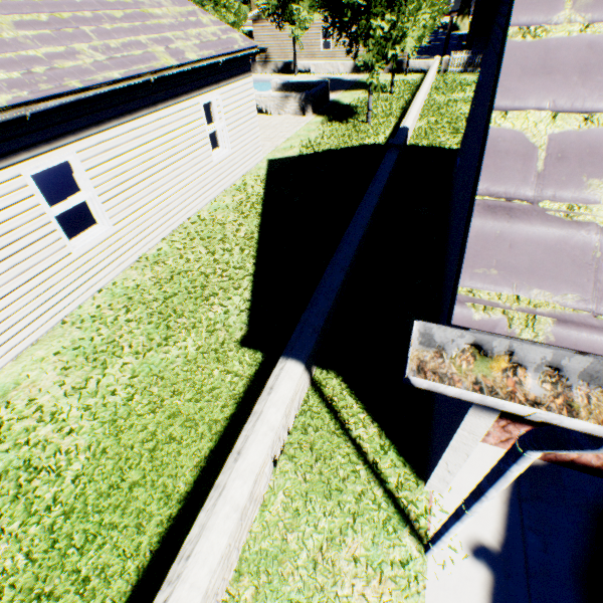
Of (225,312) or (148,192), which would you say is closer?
(225,312)

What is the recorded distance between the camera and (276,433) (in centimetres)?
382

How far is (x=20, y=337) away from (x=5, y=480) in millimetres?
2511

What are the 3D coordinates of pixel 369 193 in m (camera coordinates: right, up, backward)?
(1.67, 2.66, -7.83)

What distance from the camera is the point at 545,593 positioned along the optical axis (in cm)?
311

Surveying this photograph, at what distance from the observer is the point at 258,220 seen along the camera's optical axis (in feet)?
29.0

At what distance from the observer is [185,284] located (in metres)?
6.82

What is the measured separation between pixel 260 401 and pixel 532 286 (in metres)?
3.36

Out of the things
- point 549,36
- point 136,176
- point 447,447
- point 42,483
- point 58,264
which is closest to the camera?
point 549,36

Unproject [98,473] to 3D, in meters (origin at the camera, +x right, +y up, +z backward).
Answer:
(-2.56, -2.18, -4.12)

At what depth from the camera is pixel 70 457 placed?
4.31 metres

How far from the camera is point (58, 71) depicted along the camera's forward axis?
17.6 ft

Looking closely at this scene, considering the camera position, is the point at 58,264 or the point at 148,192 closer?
the point at 58,264

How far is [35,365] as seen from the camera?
18.2 feet

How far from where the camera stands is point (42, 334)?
602cm

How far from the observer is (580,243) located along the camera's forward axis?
3.43 feet

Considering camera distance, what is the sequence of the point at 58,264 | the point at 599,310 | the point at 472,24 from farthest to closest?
the point at 472,24, the point at 58,264, the point at 599,310

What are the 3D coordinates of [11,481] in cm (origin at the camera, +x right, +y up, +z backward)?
(-370, -230, -417)

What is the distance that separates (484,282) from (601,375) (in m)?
0.51

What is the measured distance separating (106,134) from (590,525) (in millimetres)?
9454

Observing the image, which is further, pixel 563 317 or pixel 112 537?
pixel 112 537

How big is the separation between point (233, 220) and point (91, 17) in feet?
15.8

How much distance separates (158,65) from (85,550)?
8.49 meters
